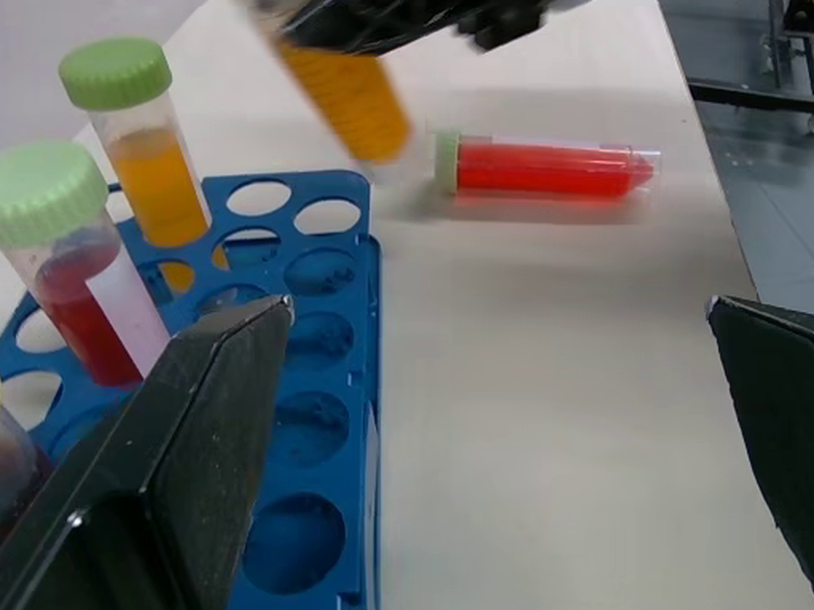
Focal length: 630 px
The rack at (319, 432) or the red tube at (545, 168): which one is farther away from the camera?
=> red tube
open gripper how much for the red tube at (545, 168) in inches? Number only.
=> 1.1
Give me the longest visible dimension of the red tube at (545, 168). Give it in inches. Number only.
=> 4.4
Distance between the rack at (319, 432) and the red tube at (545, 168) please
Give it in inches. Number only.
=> 7.4
